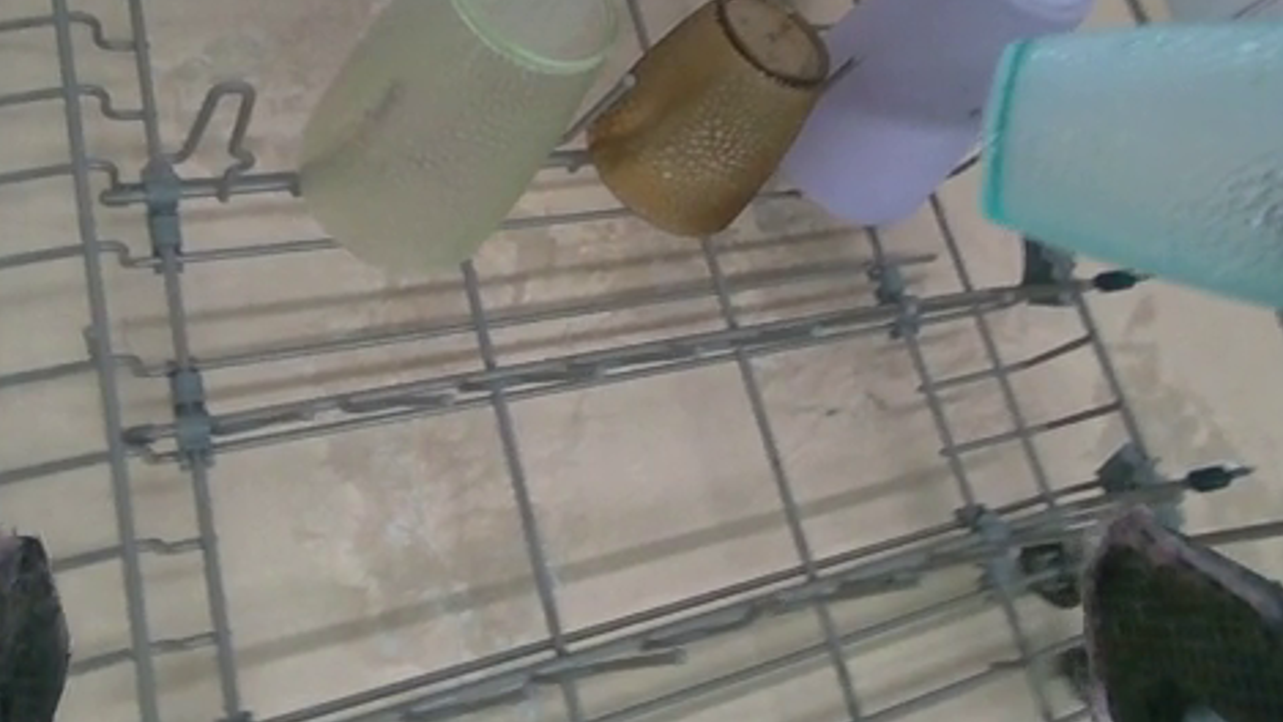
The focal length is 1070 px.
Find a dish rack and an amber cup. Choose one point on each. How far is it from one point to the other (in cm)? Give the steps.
Dish rack: at (23, 285), depth ≈ 38.3 cm
Amber cup: at (715, 108), depth ≈ 38.5 cm
Gap across the image ≈ 25.8 cm
Depth gap = 38.5 − 38.3 = 0.2 cm
Distance = √(gap across the image² + depth gap²) = √(25.8² + 0.2²) = 25.8 cm
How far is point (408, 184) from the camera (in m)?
0.346
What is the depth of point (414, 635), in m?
0.381
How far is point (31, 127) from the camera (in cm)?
40.8
